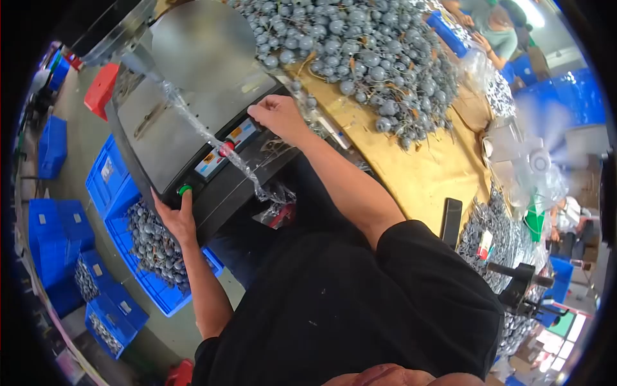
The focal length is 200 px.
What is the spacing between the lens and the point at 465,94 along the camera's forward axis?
18.47 inches

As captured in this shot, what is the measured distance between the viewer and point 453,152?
0.472 metres

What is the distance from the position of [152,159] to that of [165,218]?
14.2 centimetres

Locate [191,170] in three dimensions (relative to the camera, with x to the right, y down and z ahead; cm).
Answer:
(-27.2, -6.6, 38.5)

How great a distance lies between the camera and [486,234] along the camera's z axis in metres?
0.437

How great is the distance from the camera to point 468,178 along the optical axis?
0.477 metres

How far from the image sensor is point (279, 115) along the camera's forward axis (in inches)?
13.81

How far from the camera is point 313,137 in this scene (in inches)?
13.81

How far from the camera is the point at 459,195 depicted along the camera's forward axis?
47.5 cm

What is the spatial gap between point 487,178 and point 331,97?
2.024 feet

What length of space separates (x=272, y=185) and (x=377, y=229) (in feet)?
2.266

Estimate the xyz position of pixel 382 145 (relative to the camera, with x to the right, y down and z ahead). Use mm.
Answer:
(169, -130, 444)

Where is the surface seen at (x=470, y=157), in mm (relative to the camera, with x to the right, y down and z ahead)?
(517, -138, 482)

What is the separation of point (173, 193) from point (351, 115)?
453 millimetres

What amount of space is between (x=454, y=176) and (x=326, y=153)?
409 mm

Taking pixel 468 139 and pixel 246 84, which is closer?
pixel 246 84

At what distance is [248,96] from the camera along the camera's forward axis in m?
0.375

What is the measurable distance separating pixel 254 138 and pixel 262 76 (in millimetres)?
154

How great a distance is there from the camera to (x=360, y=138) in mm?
434
